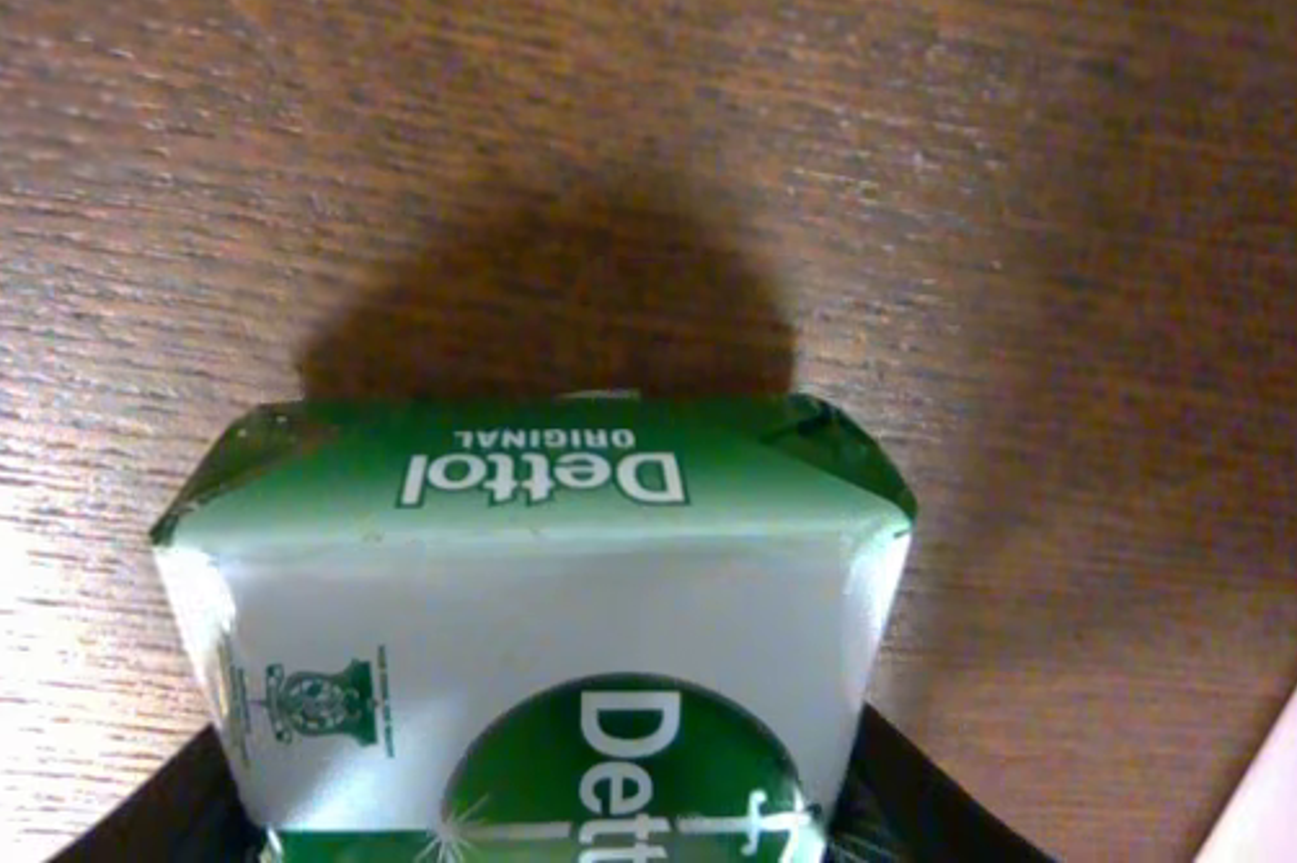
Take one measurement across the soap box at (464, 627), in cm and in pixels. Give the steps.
Physical size: about 5.1 cm
Opposite edges: (179, 627), (884, 627)
Size in the image = 884 - 179 = 705 px
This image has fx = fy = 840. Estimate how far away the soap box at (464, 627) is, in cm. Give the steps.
Depth = focal length * physical size / size in the image = 840 * 5.1 / 705 = 6.1 cm
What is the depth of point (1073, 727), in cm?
10.2
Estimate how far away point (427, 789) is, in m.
0.064
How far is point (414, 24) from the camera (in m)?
0.068
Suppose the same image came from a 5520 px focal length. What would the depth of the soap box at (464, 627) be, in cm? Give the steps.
Depth = focal length * physical size / size in the image = 5520 * 5.1 / 705 = 39.9 cm
